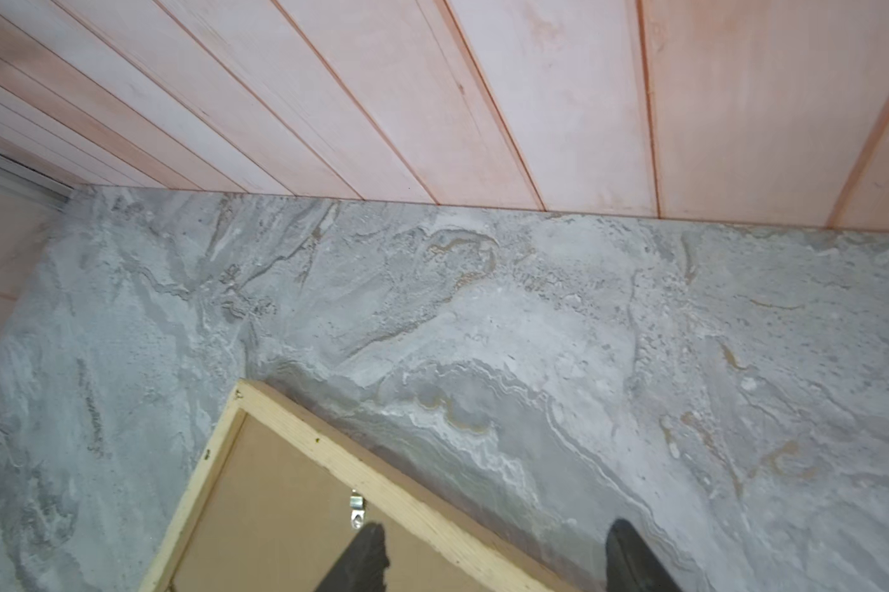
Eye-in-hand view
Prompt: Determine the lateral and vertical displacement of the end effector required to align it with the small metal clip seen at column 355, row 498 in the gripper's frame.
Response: The alignment correction needed for the small metal clip seen at column 355, row 498 in the gripper's own frame is 7.4 centimeters to the left and 10.9 centimeters down.

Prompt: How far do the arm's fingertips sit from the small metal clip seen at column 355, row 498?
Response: The small metal clip seen at column 355, row 498 is located 16.8 centimeters from the end effector's fingertips.

